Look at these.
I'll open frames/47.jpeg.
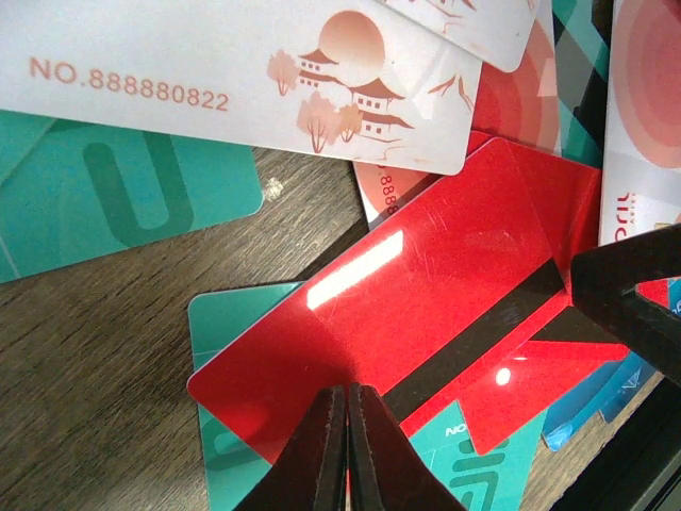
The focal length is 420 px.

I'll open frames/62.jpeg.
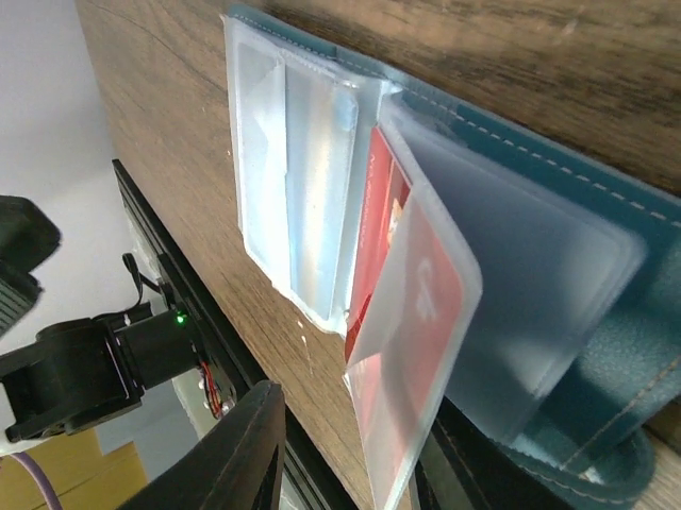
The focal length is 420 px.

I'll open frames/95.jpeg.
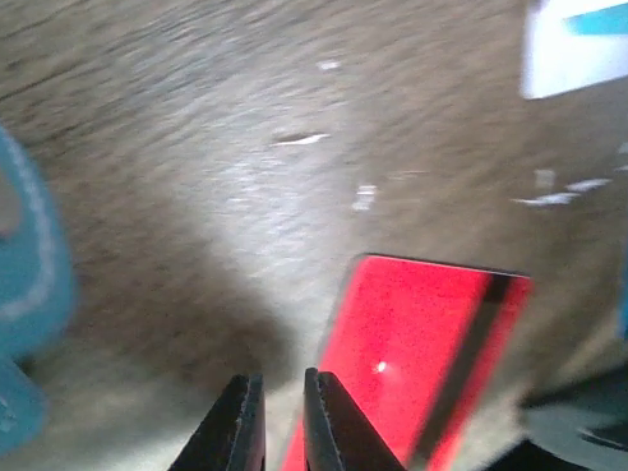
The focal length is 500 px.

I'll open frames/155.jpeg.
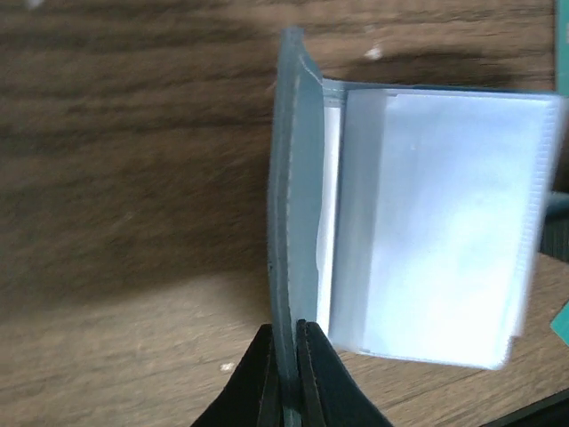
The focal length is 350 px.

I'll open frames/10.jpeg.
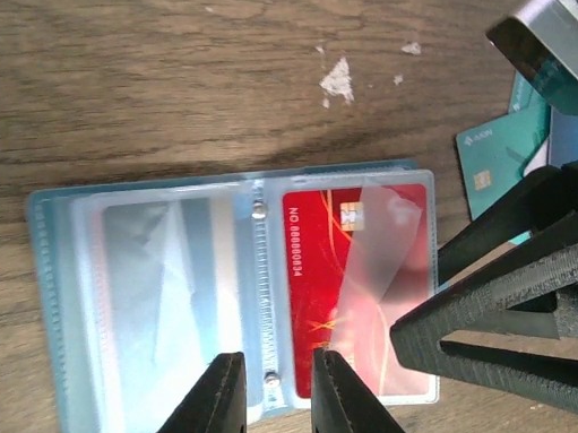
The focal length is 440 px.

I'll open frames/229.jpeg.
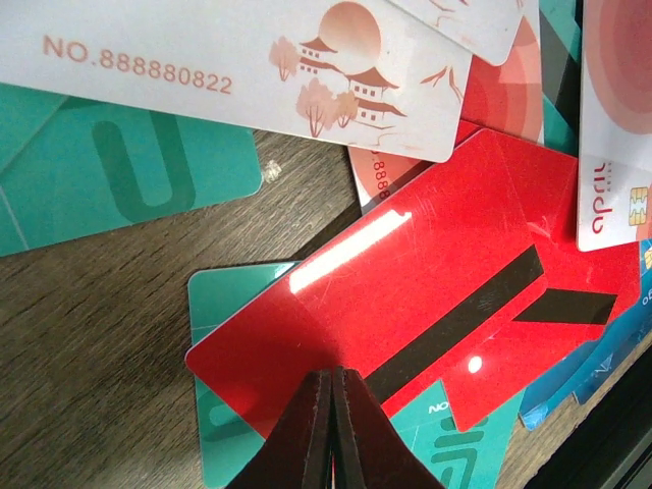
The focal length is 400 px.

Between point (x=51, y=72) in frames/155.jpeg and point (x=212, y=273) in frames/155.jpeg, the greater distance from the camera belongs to point (x=212, y=273) in frames/155.jpeg.
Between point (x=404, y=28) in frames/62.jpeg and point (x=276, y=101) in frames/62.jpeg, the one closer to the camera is point (x=404, y=28) in frames/62.jpeg.
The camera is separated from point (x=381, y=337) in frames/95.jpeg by 11cm.
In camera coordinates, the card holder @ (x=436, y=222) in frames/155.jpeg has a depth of 11cm.
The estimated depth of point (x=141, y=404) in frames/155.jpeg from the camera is 13cm.
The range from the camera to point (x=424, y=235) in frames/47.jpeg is 9cm.
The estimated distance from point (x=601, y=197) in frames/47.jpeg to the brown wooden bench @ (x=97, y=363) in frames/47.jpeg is 12cm.
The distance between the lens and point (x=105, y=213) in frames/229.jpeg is 7cm.
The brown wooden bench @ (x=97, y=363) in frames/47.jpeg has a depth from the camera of 7cm.
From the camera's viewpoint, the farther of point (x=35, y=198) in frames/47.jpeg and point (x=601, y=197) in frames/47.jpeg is point (x=601, y=197) in frames/47.jpeg.
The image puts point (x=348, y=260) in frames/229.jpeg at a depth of 9cm.
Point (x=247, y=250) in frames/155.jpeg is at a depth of 12cm.
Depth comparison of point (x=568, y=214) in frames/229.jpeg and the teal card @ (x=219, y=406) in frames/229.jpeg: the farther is point (x=568, y=214) in frames/229.jpeg.
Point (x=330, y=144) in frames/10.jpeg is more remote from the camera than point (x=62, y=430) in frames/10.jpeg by 4cm.
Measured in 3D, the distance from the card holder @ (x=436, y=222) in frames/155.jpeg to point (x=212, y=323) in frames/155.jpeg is 9cm.
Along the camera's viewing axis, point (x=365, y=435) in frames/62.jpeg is 11cm out.
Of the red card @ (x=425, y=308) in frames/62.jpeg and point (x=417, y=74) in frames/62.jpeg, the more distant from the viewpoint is point (x=417, y=74) in frames/62.jpeg.
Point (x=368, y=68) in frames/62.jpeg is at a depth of 11cm.
